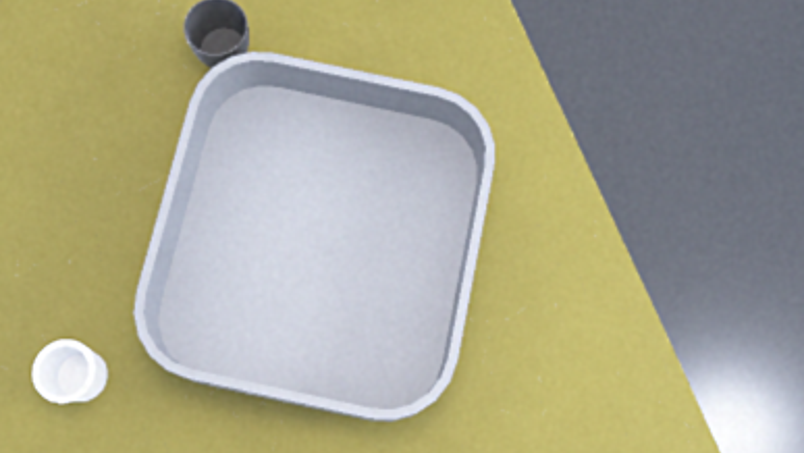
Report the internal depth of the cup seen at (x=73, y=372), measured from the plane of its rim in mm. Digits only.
49

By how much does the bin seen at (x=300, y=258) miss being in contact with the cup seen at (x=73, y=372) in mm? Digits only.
43

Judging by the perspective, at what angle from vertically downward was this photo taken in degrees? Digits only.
13

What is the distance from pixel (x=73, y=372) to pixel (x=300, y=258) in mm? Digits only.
218

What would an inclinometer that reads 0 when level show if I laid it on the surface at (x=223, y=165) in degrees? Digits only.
0

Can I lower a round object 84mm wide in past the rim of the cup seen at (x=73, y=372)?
Nope

